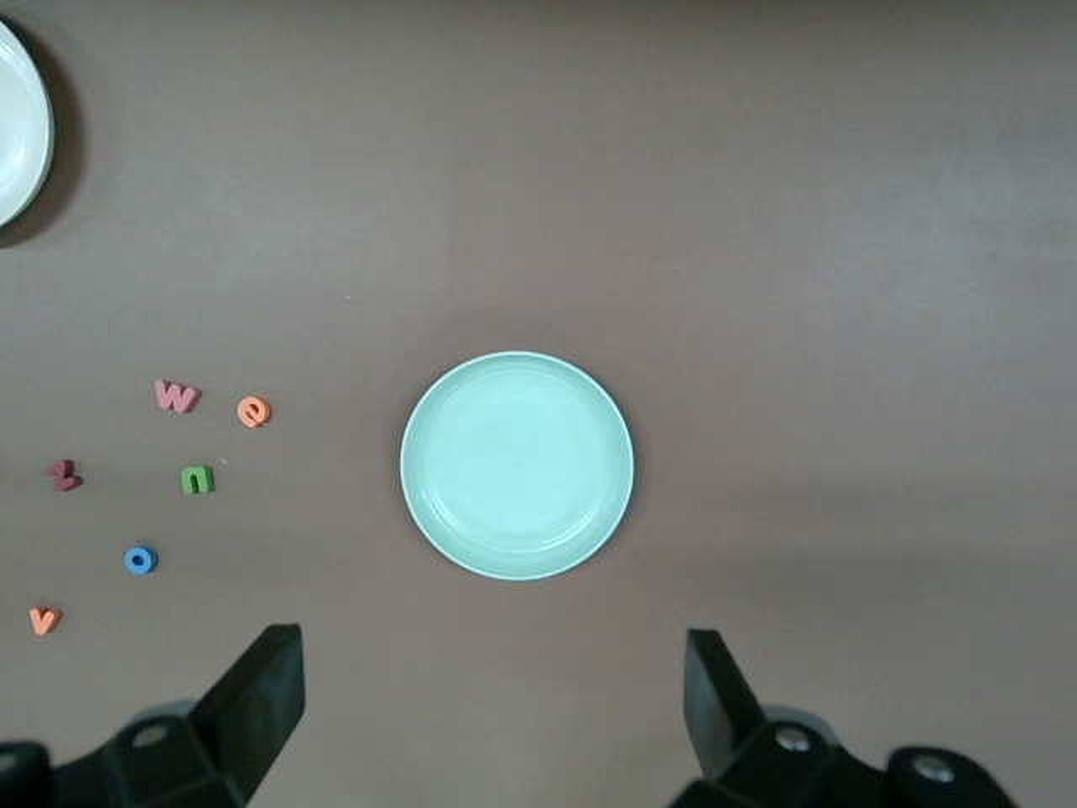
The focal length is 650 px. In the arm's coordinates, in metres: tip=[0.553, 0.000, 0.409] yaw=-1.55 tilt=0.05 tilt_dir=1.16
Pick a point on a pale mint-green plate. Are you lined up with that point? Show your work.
Pale mint-green plate: pixel (517, 445)
Spot straight below the gripper: (546, 430)
Offset right in the image ≈ -0.025 m
Offset up in the image ≈ -0.013 m
Image right, in the arm's axes = (cos(yaw), sin(yaw)) = (cos(-1.55), sin(-1.55)) = (0.021, -1.000)
Image up, in the arm's axes = (-sin(yaw), cos(yaw)) = (1.000, 0.021)
Move = offset right × image right + offset up × image up = -0.025 × (0.021, -1.000) + (-0.013) × (1.000, 0.021) = (-0.014, 0.025) m
Target = tip + move = (0.553, 0.000) + (-0.014, 0.025) = (0.539, 0.025) m
Length of the move = √((-0.014)² + 0.025²) = 0.029 m
Lined up (within 0.02 m)? 0.029 ≥ 0.02, so no
